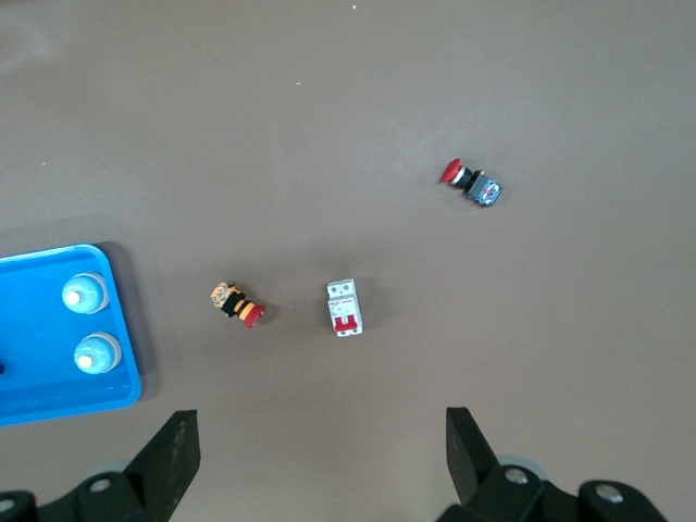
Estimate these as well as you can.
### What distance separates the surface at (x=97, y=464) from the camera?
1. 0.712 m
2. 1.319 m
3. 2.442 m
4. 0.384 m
1.

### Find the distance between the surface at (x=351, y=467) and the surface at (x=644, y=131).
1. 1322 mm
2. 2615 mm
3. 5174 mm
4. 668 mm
4.

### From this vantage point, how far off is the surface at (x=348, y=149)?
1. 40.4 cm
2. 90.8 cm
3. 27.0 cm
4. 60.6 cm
4.

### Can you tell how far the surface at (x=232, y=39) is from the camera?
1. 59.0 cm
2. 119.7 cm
1.

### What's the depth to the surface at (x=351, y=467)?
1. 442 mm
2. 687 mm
2.

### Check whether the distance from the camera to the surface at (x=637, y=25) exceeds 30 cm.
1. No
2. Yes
2.

